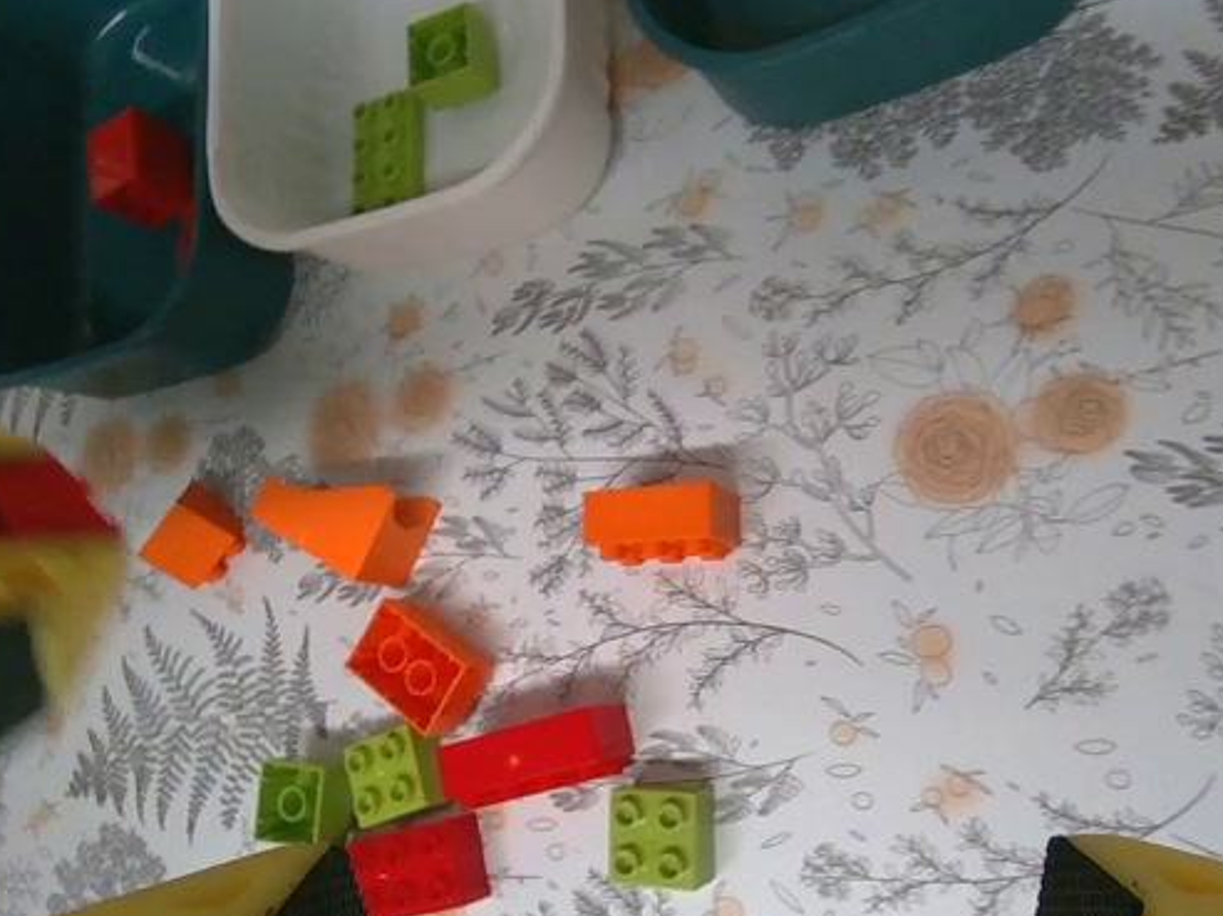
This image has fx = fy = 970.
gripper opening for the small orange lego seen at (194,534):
3.2 centimeters.
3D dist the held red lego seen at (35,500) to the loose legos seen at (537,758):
17.0 centimeters.
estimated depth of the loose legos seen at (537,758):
33.2 centimeters.
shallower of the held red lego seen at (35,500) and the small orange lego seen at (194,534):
The held red lego.
